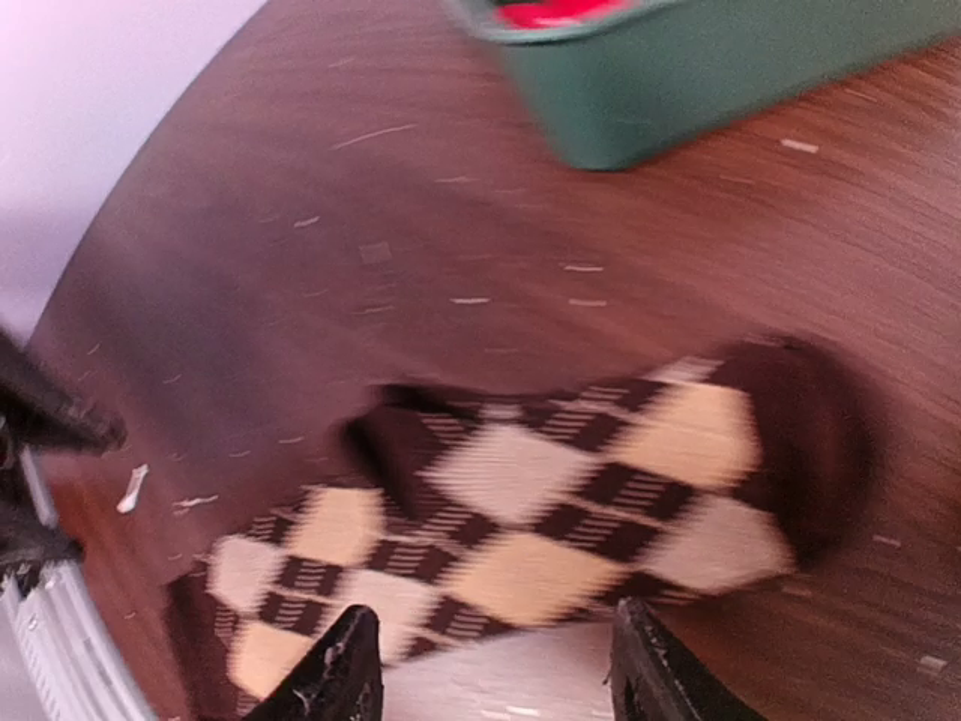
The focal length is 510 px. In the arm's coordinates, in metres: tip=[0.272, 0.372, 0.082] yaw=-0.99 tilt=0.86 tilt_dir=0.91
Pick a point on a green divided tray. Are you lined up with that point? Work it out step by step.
Green divided tray: at (622, 86)
Where the gripper would land if lowered straight down: (565, 602)
Offset right in the picture ~ 0.045 m
Offset up in the picture ~ 0.165 m
Picture right, in the arm's axes = (cos(yaw), sin(yaw)) = (cos(-0.99), sin(-0.99)) = (0.549, -0.836)
Picture up, in the arm's axes = (-sin(yaw), cos(yaw)) = (0.836, 0.549)
Move = offset right * picture right + offset up * picture up = 0.045 * (0.549, -0.836) + 0.165 * (0.836, 0.549) = (0.163, 0.053) m
Goal = tip + move = (0.272, 0.372) + (0.163, 0.053) = (0.435, 0.425) m
Distance to move = sqrt(0.163**2 + 0.053**2) = 0.171 m
Lined up (within 0.02 m)? 0.171 >= 0.02, so no
